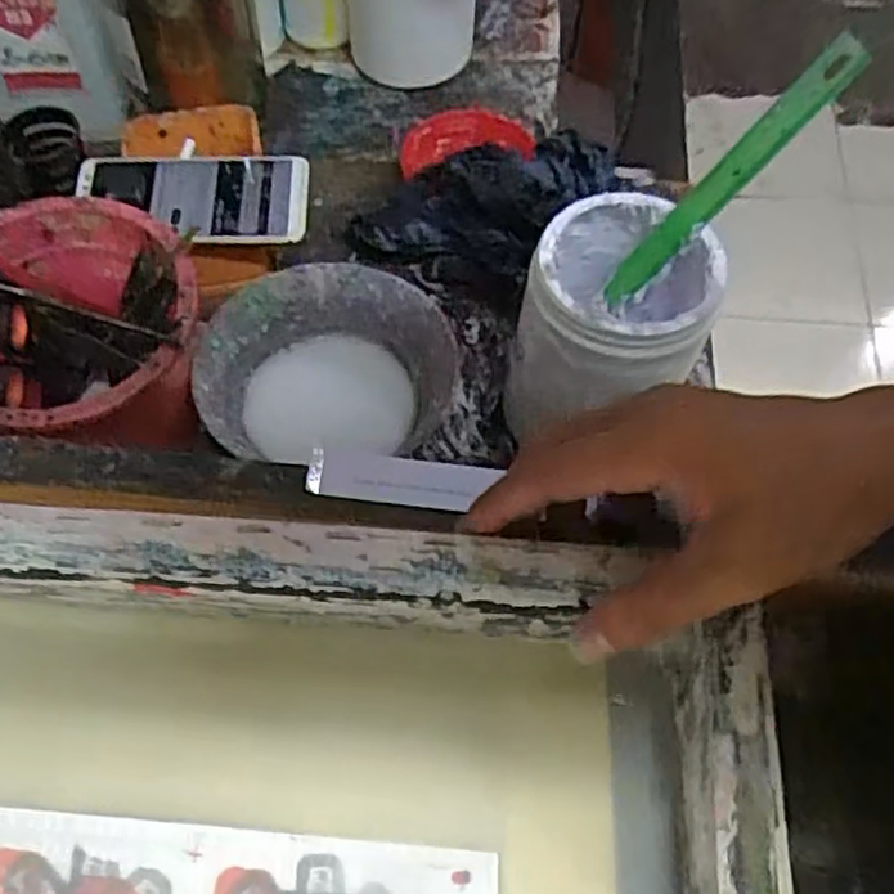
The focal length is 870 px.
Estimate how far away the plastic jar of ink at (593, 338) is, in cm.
50.9
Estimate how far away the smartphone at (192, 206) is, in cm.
58.9
